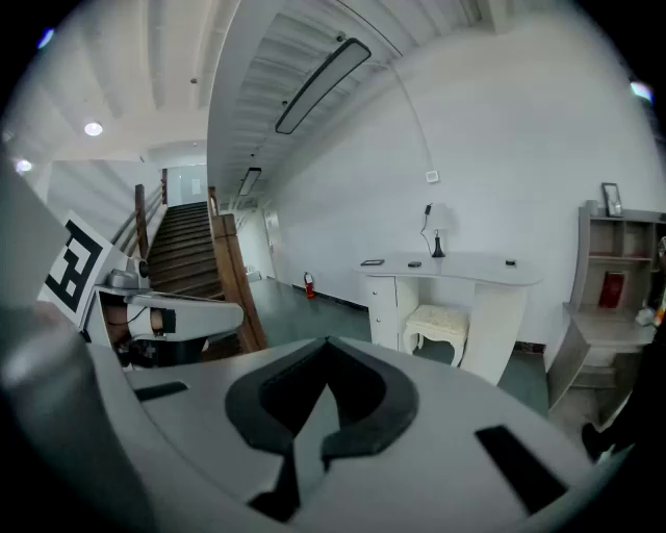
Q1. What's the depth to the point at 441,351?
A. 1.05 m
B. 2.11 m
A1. A.

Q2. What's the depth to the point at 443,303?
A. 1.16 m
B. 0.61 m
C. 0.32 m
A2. A.

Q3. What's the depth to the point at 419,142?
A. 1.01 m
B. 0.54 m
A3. A.

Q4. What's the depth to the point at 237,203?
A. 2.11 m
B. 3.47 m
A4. B.

